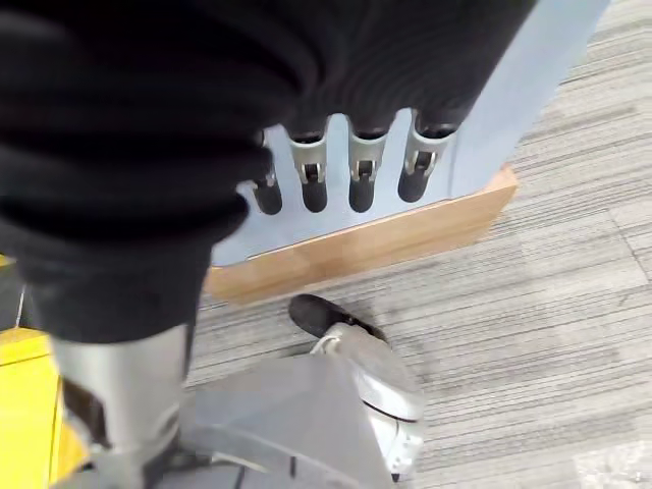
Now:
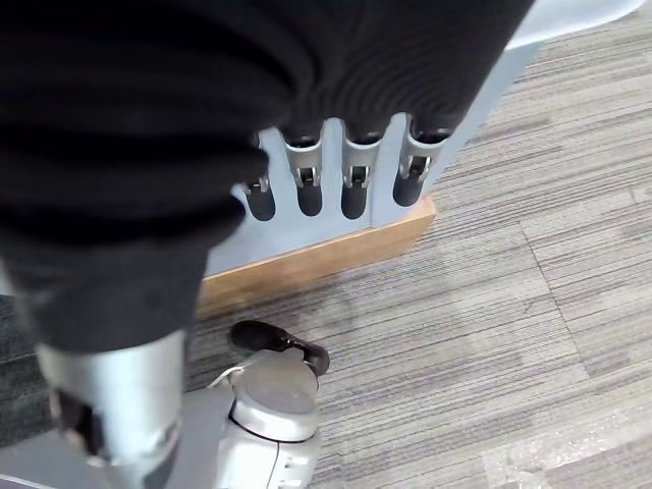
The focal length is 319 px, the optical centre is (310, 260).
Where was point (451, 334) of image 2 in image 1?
[534, 325]
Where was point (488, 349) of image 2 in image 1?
[578, 343]
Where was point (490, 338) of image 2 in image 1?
[580, 331]
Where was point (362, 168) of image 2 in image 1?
moved
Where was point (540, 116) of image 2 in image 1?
[624, 105]
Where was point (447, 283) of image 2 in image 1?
[527, 272]
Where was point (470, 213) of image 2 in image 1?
[549, 201]
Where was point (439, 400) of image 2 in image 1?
[522, 395]
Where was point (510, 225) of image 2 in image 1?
[598, 213]
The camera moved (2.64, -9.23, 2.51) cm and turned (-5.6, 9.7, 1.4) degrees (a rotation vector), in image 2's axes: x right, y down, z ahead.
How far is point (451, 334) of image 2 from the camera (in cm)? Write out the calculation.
In image 1: (534, 325)
Lens distortion: small
With the camera's turn undone = (534, 325) rotated by (5.6, -9.7, -1.4) degrees = (460, 284)
Parallax in y = 284 - 334 = -50 px
Pixels from centre = 284 - 260 = 24 px
Depth = (focal length * move down - pixels from centre * move ahead) / parallax = (319 * (-9.23) - 24 * 2.51) / (-50) = (-2944.37 - 60.24) / (-50) = -3004.61 / (-50) = 60.1 cm
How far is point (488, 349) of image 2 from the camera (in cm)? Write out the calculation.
In image 1: (578, 343)
Lens distortion: small
With the camera's turn undone = (578, 343) rotated by (5.6, -9.7, -1.4) degrees = (494, 298)
Parallax in y = 298 - 349 = -51 px
Pixels from centre = 298 - 260 = 38 px
Depth = (focal length * move down - pixels from centre * move ahead) / parallax = (319 * (-9.23) - 38 * 2.51) / (-51) = (-2944.37 - 95.38) / (-51) = -3039.75 / (-51) = 59.6 cm
